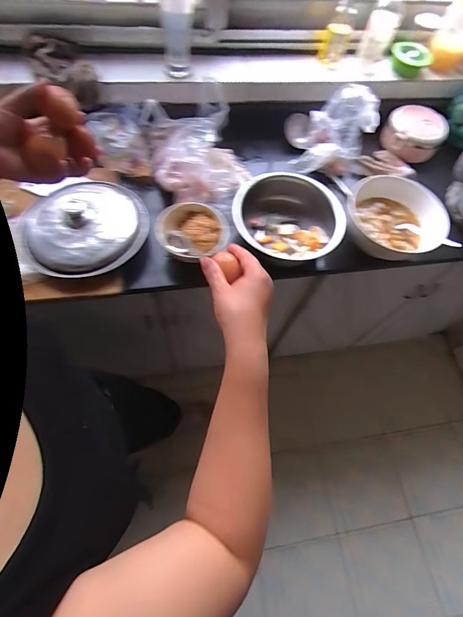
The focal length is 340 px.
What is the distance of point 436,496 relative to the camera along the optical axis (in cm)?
127.3

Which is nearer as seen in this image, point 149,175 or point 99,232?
point 99,232

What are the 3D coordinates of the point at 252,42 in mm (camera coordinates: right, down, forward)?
(52, -653, 827)

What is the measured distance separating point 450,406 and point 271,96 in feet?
4.62

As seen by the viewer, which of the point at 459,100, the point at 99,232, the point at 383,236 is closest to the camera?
the point at 99,232

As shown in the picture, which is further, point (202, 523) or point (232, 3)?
point (232, 3)

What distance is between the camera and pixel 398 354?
4.824ft

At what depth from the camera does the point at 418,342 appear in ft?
4.96

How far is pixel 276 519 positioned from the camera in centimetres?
120.4

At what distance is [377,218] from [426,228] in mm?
102

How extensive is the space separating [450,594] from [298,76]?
1666mm

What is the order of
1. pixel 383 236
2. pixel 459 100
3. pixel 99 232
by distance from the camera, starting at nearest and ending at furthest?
1. pixel 99 232
2. pixel 383 236
3. pixel 459 100

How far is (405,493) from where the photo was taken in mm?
1251

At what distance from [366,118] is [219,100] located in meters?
0.35

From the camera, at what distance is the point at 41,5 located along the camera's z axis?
734mm

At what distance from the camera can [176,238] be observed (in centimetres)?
69.3

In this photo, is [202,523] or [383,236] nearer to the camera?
[202,523]

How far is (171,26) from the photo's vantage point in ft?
2.50

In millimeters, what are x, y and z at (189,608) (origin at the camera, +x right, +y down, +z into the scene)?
(-29, 207, 233)

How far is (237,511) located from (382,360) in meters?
1.32

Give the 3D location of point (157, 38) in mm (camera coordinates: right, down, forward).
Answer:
(-170, -622, 773)

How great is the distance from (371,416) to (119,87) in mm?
1399

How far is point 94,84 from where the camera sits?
2.456 feet
